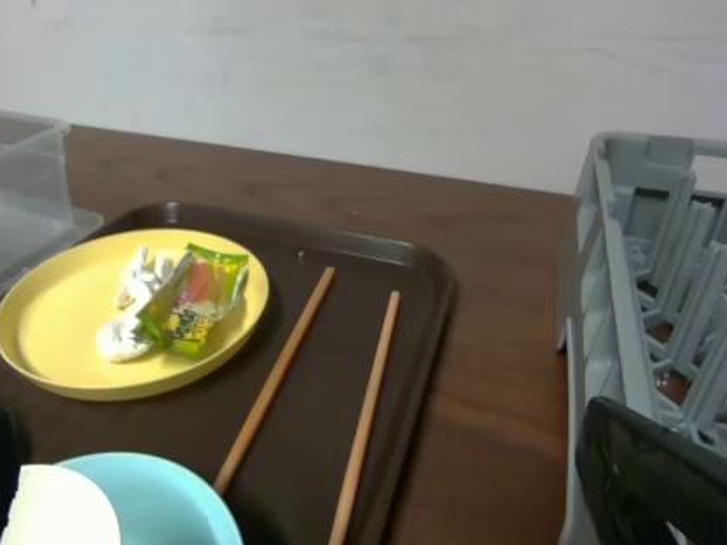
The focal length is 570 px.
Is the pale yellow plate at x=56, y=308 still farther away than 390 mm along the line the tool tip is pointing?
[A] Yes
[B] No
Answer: B
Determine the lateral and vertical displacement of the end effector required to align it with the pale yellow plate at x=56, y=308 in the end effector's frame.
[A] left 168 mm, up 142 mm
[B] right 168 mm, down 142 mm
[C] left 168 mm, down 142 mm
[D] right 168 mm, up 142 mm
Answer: C
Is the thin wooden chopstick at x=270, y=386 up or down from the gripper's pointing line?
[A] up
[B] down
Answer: B
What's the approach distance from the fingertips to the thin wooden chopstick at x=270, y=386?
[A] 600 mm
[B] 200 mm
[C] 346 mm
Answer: B
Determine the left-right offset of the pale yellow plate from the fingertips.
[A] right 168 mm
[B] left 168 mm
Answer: B
